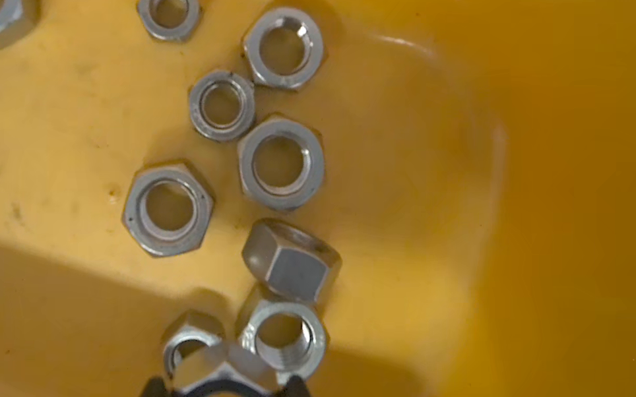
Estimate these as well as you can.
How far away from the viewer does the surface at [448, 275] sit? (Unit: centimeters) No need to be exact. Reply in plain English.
The surface at [448, 275] sits 15 cm from the camera.
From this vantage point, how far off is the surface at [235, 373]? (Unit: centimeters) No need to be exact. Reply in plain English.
In this image, the depth of the surface at [235, 373] is roughly 9 cm.
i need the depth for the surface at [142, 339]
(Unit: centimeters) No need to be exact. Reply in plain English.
The distance between the lens and the surface at [142, 339] is 13 cm.
